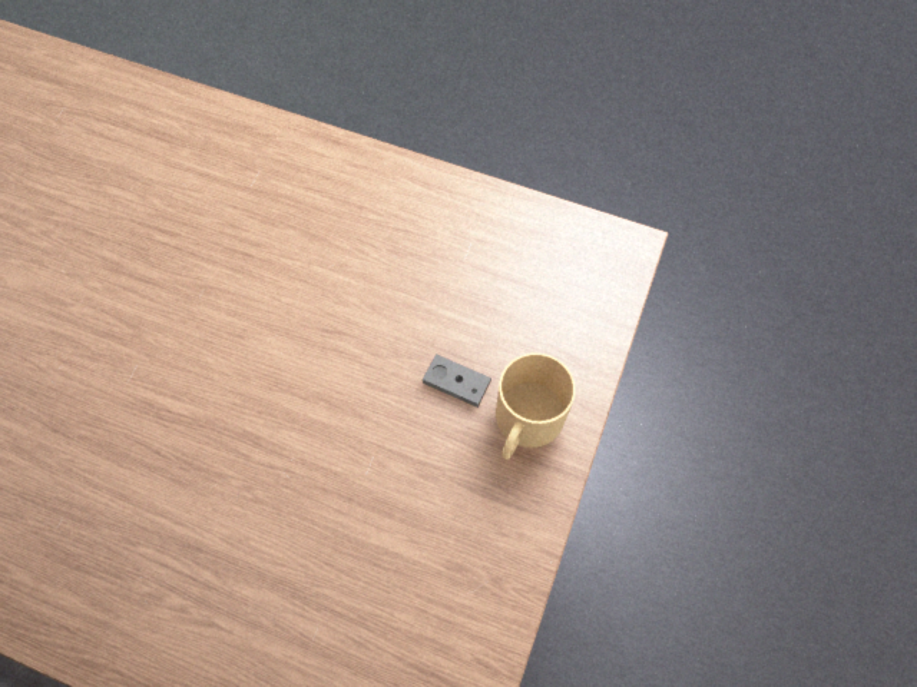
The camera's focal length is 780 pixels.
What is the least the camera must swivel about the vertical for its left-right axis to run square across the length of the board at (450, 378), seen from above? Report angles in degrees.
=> 66
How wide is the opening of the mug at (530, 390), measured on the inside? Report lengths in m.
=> 0.083
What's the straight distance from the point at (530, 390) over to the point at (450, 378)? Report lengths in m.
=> 0.103
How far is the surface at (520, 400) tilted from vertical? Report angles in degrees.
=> 90
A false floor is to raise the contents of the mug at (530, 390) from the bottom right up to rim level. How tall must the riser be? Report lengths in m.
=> 0.083
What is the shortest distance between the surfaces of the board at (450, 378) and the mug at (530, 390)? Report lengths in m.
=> 0.019
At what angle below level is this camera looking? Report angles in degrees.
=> 64
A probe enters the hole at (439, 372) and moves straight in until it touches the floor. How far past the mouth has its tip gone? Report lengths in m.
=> 0.005
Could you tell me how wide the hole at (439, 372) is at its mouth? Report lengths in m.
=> 0.020
